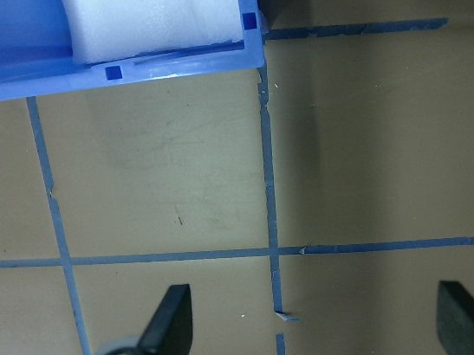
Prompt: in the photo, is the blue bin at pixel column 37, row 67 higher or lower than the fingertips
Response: higher

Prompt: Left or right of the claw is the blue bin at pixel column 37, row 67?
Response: left

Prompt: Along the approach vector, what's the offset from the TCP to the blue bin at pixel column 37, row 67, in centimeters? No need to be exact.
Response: 18 cm

